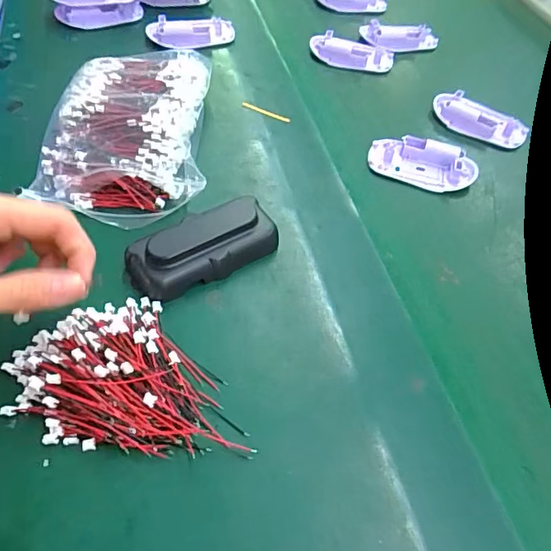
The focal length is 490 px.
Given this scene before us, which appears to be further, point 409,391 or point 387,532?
point 409,391

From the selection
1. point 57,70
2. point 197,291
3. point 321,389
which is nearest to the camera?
point 321,389

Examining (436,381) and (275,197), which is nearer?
(436,381)

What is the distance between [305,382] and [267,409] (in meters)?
0.03

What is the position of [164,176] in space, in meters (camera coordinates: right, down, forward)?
(-0.089, -0.079, 0.390)

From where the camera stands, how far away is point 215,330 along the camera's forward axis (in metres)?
0.33

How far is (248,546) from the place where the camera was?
0.25 metres

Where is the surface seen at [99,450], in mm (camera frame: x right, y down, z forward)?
(-99, 98, 273)

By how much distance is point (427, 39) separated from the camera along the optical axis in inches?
22.76

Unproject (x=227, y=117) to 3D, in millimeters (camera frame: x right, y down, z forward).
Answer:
(-46, -153, 469)

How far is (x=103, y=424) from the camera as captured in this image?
0.27 m

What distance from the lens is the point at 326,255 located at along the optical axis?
0.37 m

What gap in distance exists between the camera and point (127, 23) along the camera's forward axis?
55.9cm

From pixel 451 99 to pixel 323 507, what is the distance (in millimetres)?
404

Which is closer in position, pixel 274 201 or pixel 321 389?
pixel 321 389

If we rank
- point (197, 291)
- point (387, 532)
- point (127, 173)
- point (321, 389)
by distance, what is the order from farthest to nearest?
1. point (127, 173)
2. point (197, 291)
3. point (321, 389)
4. point (387, 532)

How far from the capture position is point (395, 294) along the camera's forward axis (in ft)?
1.17

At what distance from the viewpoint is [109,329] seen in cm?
31.1

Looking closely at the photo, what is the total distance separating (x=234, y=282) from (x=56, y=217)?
0.13m

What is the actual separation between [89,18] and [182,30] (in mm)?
109

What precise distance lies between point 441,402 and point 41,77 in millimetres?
474

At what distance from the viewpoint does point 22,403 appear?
0.928 ft

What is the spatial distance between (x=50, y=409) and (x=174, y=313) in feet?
0.31
